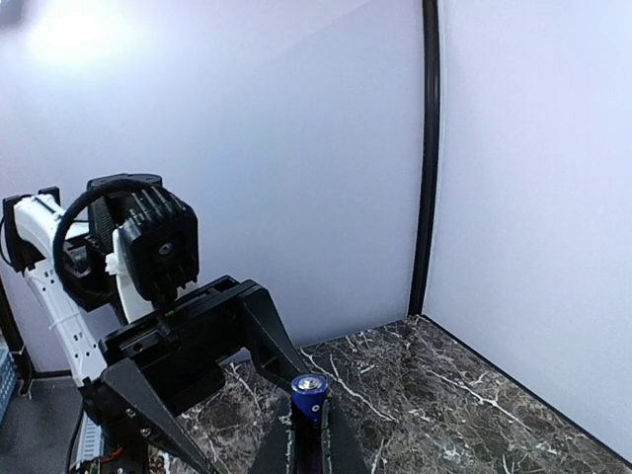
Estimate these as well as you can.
Find the depth of the point at <580, 150>.
(1) 20.9 cm
(2) 96.4 cm
(3) 207.0 cm
(4) 44.8 cm

(4) 44.8 cm

Tell me which of the point at <371, 22> and the point at <185, 386> sits nearer to the lens.
(1) the point at <185, 386>
(2) the point at <371, 22>

(1) the point at <185, 386>

Please report the distance between the lens and the point at <172, 396>.
(1) 28.3 cm
(2) 18.2 cm

(2) 18.2 cm

Determine whether the point at <522, 271> is positioned farther from the camera than the point at <146, 76>.
(1) Yes
(2) No

(1) Yes

camera to the point at <136, 224> distance pls
(1) 6.1 cm
(2) 13.3 cm

(2) 13.3 cm

